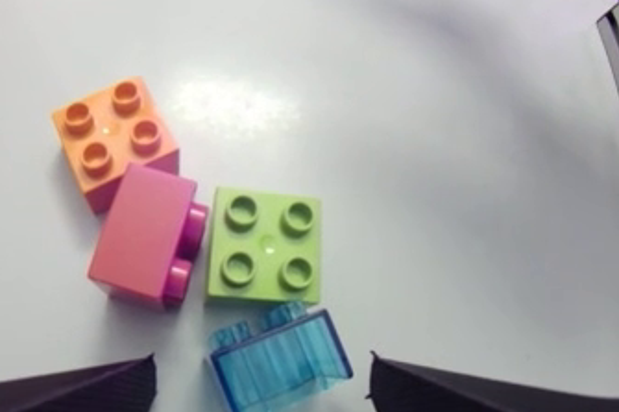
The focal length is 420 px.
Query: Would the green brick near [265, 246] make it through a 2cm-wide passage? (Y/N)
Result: N.
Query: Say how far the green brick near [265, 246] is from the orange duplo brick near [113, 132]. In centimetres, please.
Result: Approximately 5.7cm.
